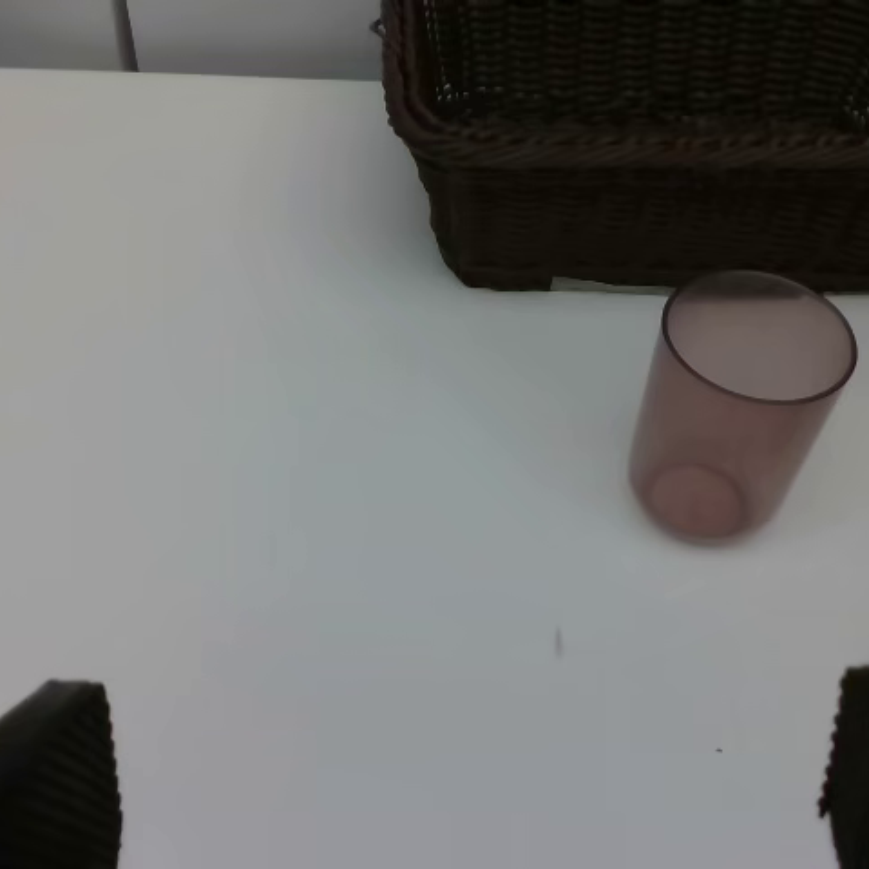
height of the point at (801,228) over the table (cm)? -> 5.1 centimeters
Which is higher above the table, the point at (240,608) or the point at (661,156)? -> the point at (661,156)
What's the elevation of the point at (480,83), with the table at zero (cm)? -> 1.8 centimeters
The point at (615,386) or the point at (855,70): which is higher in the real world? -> the point at (855,70)
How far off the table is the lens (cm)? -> 36.1 centimeters
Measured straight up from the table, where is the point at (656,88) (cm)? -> 1.8 centimeters
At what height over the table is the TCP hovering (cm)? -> 24.8 centimeters
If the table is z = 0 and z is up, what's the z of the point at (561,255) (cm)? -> 2.8 centimeters
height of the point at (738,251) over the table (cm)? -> 3.5 centimeters
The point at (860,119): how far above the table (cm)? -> 1.9 centimeters
